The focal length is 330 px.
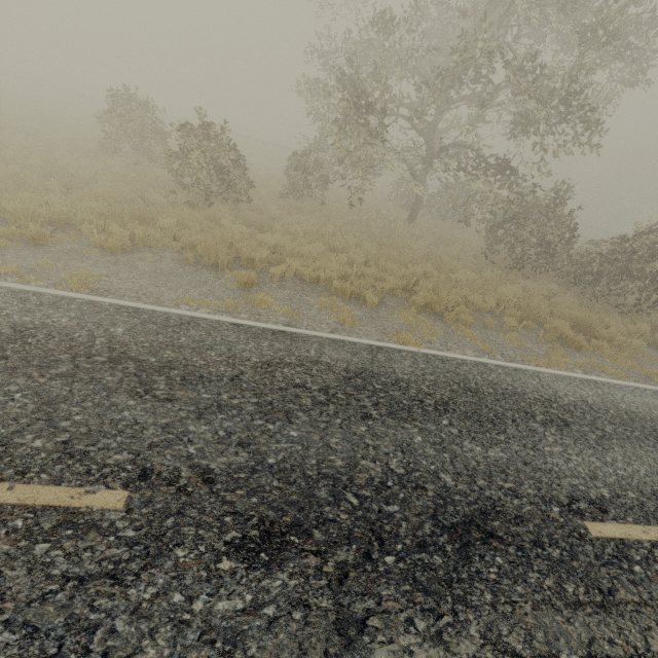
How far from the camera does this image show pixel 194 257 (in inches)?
340

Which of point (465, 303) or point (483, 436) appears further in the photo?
point (465, 303)

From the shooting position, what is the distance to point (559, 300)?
38.4 feet

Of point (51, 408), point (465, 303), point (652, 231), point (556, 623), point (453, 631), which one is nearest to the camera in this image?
point (453, 631)

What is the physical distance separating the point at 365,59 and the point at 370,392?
57.8 ft

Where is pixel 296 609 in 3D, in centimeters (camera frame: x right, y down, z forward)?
(-26, 228, 268)

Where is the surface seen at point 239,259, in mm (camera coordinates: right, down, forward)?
(-2561, -1976, 9367)

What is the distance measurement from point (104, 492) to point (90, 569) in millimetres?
639

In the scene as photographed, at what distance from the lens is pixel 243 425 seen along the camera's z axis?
162 inches

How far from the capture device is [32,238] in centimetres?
715

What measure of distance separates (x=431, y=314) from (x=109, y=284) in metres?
7.64

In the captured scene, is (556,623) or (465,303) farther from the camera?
(465,303)

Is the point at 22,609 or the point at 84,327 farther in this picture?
the point at 84,327

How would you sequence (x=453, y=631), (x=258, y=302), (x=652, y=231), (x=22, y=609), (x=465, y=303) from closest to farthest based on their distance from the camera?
(x=22, y=609), (x=453, y=631), (x=258, y=302), (x=465, y=303), (x=652, y=231)

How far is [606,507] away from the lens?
4.32m

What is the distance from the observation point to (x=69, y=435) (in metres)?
3.47

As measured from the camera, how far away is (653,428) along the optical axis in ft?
20.6

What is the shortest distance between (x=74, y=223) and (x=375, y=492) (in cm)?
1013

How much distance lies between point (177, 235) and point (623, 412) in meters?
11.7

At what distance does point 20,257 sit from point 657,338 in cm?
1773

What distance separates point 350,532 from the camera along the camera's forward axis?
3291mm

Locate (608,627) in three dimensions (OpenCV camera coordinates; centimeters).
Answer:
(263, 282, 311)
